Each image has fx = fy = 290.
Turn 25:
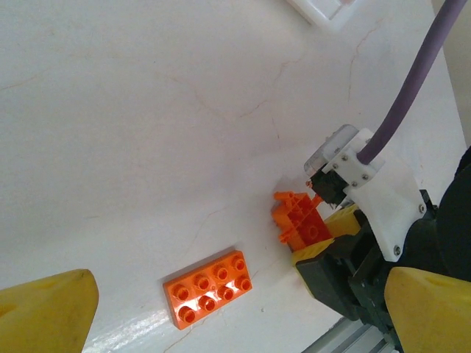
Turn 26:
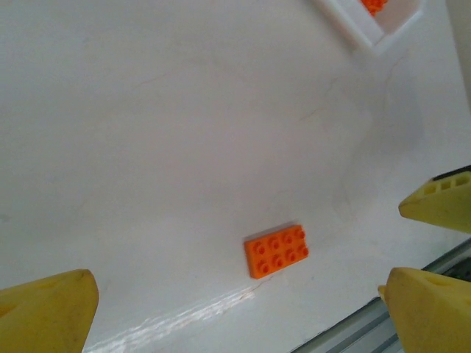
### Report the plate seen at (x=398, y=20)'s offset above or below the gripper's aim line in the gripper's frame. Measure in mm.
92 mm up

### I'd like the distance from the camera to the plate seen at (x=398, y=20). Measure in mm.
About 343 mm

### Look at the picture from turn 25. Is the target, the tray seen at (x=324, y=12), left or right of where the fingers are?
Right

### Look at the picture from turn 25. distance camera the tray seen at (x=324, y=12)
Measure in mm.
About 280 mm

